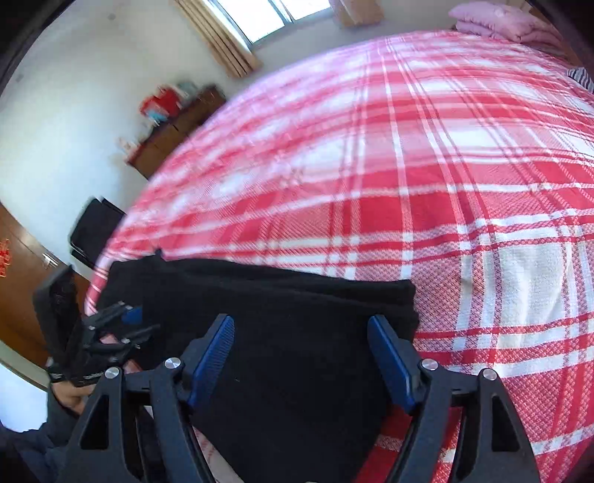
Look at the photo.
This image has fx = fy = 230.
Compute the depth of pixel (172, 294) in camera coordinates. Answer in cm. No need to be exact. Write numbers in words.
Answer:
Twenty-two centimetres.
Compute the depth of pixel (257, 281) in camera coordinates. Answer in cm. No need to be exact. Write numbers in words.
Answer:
Eighteen centimetres.
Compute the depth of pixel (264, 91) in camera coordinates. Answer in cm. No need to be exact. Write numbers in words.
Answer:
Seventy-five centimetres.
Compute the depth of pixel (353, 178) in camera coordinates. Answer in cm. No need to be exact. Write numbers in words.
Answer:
Nineteen centimetres.
